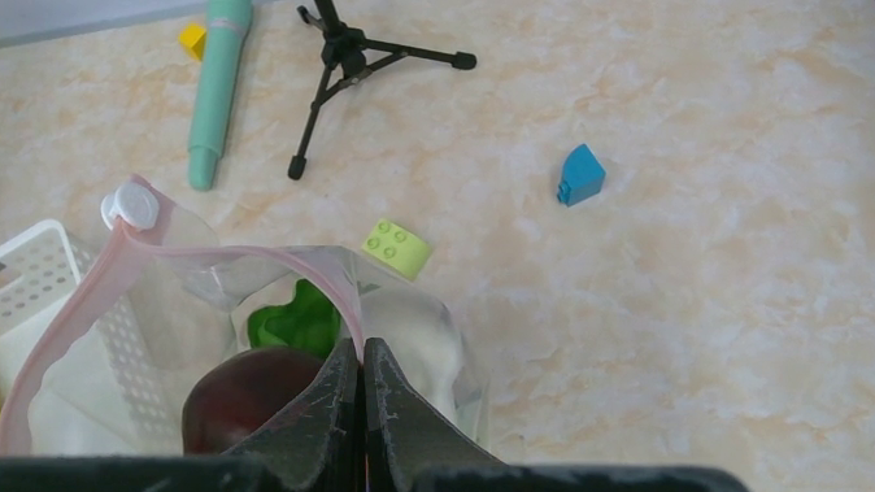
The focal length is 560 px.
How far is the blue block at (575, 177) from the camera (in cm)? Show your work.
Physical span ≈ 3.6 cm
Edges: (558, 190), (598, 162)
Apparent span = √((598 − 558)² + (190 − 162)²) = 49 px
Distance from the camera = focal length × physical span ÷ apparent span = 560 × 3.6 ÷ 49 = 41.1 cm
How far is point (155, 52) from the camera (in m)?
0.616
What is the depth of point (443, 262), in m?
0.463
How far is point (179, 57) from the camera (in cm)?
60.5
